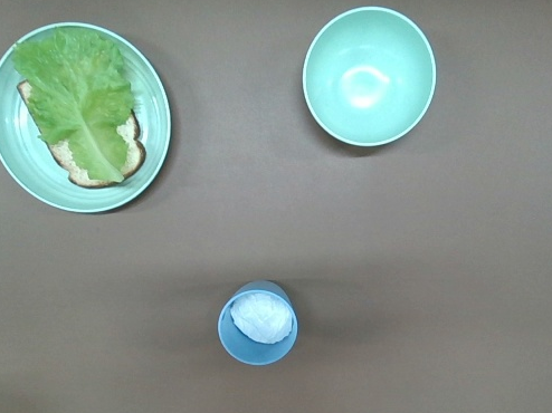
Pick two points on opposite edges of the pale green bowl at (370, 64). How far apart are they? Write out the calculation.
True size ≈ 13.4 cm
Edges: (303, 76), (435, 76)
Apparent size = 435 - 303 = 132 px
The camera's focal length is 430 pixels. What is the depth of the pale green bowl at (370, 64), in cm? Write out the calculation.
Depth = focal length · true size / apparent size = 430 · 13.4 / 132 = 43.7 cm
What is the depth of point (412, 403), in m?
0.557
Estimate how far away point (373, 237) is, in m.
0.518
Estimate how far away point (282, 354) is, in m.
0.440
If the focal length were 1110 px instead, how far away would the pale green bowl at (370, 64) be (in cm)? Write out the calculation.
Depth = focal length · true size / apparent size = 1110 · 13.4 / 132 = 112.7 cm
